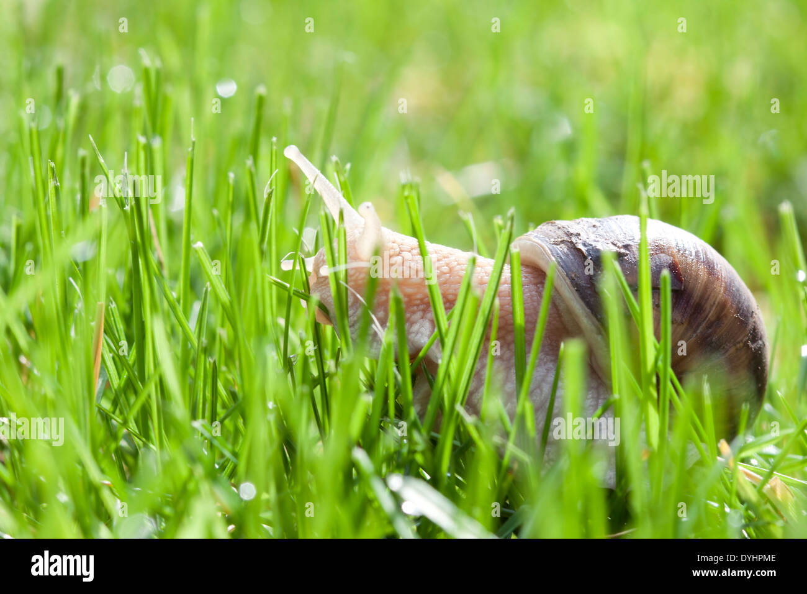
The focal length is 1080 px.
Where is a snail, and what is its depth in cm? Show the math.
Pixel: (572, 307)
Edges: (310, 258), (765, 339)
Apparent span = √((765 − 310)² + (339 − 258)²) = 462 px
Real span ≈ 6.1 cm
Distance from the camera = focal length × real span / apparent span = 1080 × 6.1 / 462 = 14.3 cm
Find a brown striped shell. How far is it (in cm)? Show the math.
Pixel: (693, 301)
Edges: (541, 225), (766, 368)
Apparent span = √((766 − 541)² + (368 − 225)²) = 267 px
Real span ≈ 3.5 cm
Distance from the camera = focal length × real span / apparent span = 1080 × 3.5 / 267 = 14.2 cm
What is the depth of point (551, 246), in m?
0.144
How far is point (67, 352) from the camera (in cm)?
12.8
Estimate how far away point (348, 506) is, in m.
0.118
